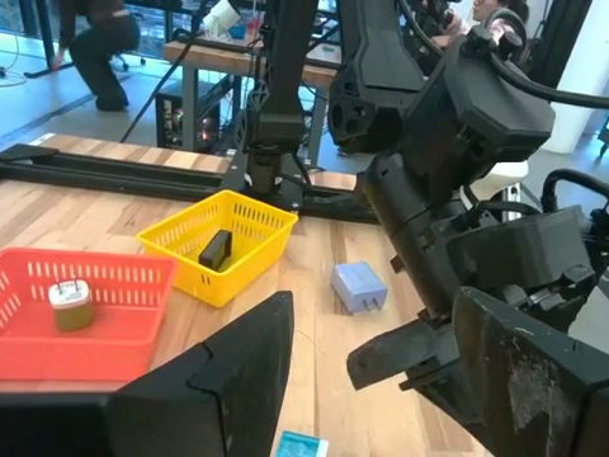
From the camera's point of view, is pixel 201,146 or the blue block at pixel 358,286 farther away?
pixel 201,146

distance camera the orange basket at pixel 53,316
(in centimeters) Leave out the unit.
40

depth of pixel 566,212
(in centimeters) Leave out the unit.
21

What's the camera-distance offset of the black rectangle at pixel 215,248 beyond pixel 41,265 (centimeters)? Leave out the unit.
7

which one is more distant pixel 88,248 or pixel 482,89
pixel 88,248

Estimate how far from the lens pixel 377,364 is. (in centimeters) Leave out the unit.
21

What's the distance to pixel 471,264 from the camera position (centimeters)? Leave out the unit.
23

